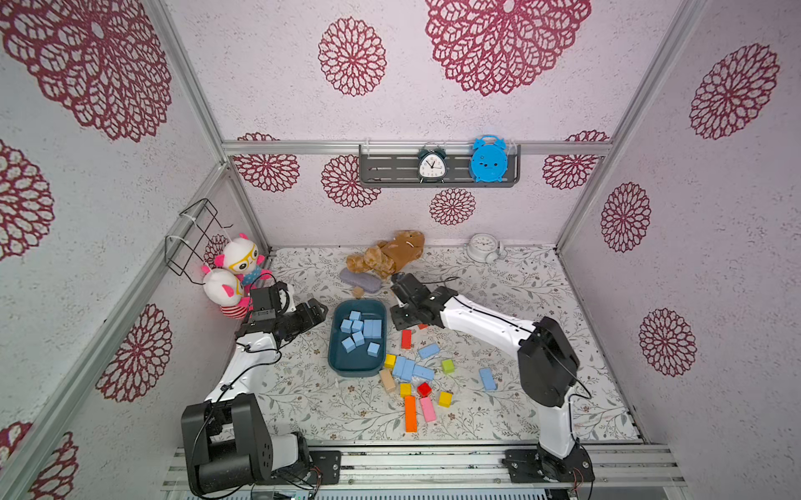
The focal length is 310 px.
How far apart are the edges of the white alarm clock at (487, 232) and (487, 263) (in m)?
0.14
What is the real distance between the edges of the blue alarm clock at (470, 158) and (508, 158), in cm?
10.9
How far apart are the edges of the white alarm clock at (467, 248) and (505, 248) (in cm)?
14.3
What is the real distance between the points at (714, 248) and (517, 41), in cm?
65.4
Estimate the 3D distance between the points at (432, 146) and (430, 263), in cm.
42.3
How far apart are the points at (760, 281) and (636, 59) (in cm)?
60.1
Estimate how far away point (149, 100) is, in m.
0.69
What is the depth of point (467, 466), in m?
0.77
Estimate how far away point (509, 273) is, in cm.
116.3
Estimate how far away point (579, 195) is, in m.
1.10
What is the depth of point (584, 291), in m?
1.14
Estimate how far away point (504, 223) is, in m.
1.22
